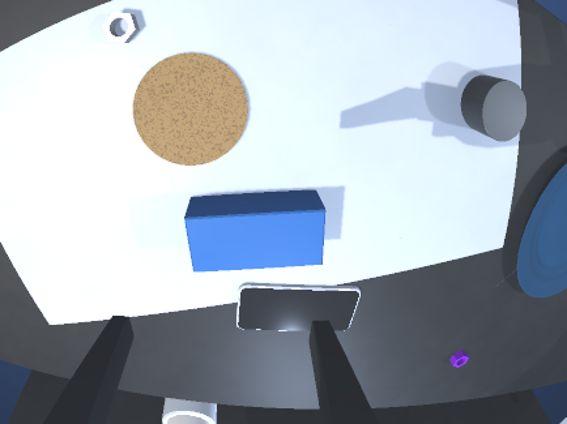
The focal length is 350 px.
The coaster at (190, 108) is how far from the camera? I need it in cm.
=> Roughly 28.4 cm.
The phone at (294, 305) is how far from the camera? I need it in cm.
=> Roughly 38.8 cm.
The block at (255, 230) is how far from the camera? I need it in cm.
=> Roughly 29.5 cm.
The cylinder at (494, 107) is how far from the camera? I need it in cm.
=> Roughly 27.5 cm.
